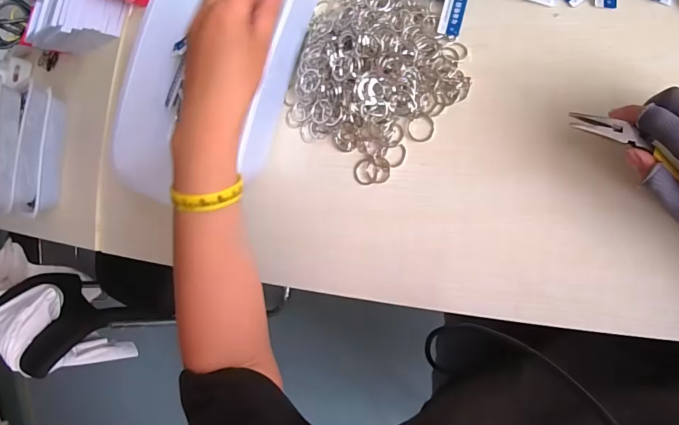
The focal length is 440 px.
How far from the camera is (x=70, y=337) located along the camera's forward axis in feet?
2.64

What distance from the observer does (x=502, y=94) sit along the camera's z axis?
1.153 ft

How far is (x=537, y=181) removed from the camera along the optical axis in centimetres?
33.5

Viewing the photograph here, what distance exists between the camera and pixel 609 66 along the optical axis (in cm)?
30.6

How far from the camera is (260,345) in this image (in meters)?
0.37

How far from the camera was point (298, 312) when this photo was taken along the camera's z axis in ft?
4.08

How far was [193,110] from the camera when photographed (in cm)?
29.7

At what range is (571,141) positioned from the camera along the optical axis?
1.056 ft

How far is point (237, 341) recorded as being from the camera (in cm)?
33.6
